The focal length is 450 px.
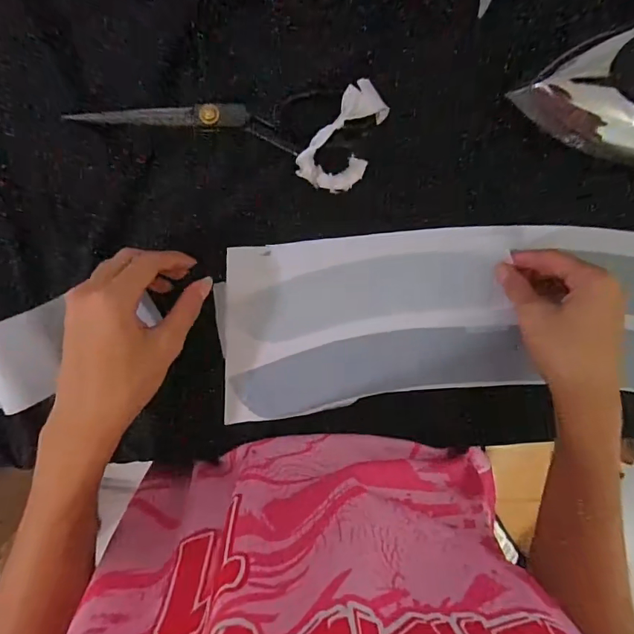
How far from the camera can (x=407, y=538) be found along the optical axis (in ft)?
0.878

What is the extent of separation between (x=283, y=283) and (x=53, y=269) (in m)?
0.189

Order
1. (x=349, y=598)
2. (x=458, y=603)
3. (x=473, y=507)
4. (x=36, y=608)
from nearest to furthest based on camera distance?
1. (x=349, y=598)
2. (x=458, y=603)
3. (x=36, y=608)
4. (x=473, y=507)

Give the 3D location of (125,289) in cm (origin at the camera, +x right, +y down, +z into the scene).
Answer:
(-12.1, -1.7, 28.3)

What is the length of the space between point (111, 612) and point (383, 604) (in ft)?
0.474

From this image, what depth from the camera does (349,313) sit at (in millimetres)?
392

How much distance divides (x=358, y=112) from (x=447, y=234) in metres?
0.124

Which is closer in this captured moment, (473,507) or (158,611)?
(158,611)

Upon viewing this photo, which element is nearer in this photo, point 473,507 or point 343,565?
point 343,565

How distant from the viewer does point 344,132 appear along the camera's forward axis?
37.6 cm

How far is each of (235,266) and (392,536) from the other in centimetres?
23.7

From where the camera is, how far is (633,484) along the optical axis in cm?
73.4

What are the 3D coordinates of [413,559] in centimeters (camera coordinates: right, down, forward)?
(5.5, 13.8, 25.4)

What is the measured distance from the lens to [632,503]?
738mm

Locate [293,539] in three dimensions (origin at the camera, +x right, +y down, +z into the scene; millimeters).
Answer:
(-14, 129, 261)

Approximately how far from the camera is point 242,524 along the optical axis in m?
0.261

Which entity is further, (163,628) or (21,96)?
(21,96)

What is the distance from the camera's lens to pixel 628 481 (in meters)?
0.745

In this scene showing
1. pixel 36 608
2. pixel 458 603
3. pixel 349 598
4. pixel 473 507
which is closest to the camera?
pixel 349 598

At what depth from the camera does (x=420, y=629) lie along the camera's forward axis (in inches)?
8.09

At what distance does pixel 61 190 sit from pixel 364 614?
37.4cm

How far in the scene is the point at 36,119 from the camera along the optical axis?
365mm

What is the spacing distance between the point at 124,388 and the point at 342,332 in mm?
185
